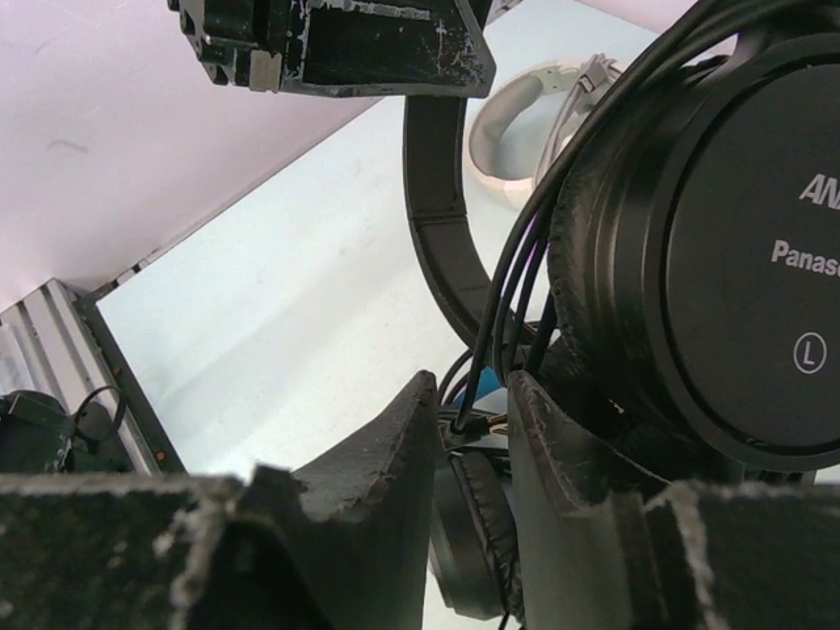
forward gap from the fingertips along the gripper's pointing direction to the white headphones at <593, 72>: 407 millimeters
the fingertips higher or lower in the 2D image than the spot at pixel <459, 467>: higher
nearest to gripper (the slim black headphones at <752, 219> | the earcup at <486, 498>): the slim black headphones
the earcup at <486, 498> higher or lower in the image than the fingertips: lower
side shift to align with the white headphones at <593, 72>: right by 109 millimeters
